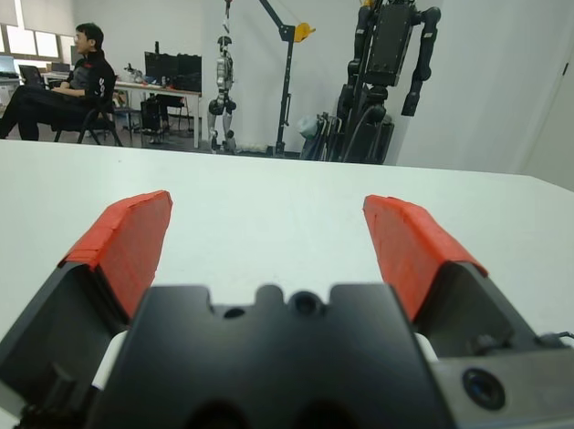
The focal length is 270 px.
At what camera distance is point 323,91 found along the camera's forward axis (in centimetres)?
309.0

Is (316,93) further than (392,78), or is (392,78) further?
(316,93)

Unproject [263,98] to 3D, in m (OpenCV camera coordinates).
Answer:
(-0.260, -1.255, 3.020)

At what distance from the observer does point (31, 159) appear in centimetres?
45.5

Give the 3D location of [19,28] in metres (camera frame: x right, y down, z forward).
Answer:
(-3.757, -2.634, 3.561)

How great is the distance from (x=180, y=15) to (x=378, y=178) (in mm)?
4114

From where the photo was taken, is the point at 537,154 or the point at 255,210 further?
the point at 537,154

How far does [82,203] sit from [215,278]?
0.230 metres

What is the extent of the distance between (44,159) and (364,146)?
199.0cm

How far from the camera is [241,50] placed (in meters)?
2.856

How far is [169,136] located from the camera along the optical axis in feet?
12.412

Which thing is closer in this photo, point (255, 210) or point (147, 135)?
point (255, 210)

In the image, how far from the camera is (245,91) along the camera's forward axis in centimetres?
298.9

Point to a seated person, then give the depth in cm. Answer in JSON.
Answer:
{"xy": [97, 78], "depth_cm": 224.5}

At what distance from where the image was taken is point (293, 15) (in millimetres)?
2825

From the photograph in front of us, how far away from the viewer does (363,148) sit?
2.136 m

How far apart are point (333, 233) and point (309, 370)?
0.311 meters

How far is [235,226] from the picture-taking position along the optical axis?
33.6 cm
